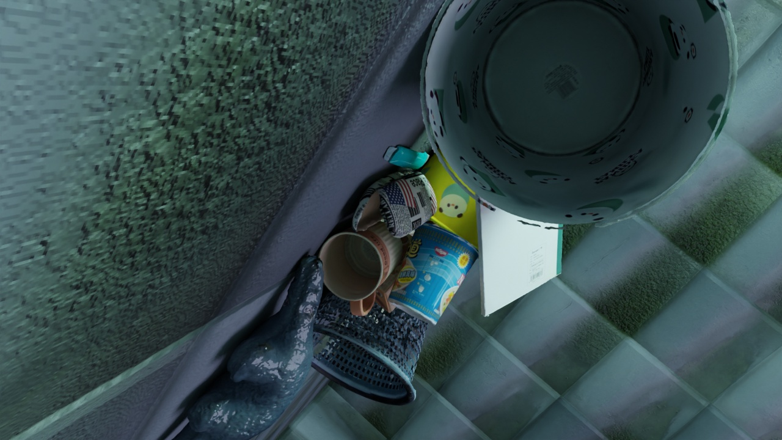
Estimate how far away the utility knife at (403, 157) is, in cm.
69.2
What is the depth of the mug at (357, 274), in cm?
71.6
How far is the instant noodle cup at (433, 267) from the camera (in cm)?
73.2
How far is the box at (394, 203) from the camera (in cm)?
68.7
